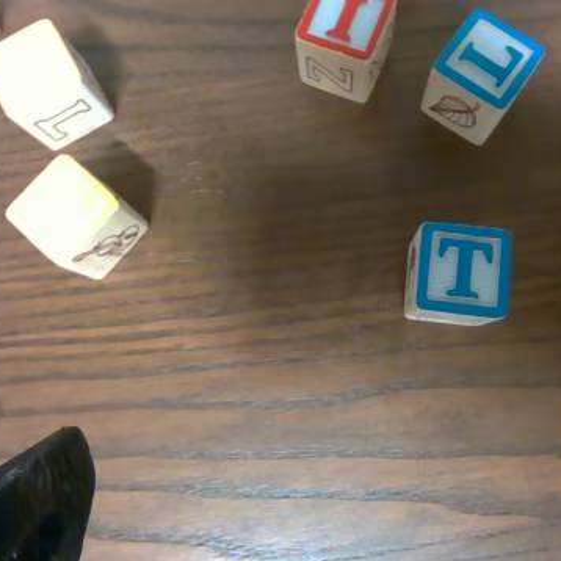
Operator: Which horizontal direction in the frame leads the yellow cube at (82, 226) to the block at (492, 55)?
Robot: right
Operator: For reaching the block at (492, 55), does the yellow cube at (82, 226) go up or down in the picture?
Robot: up
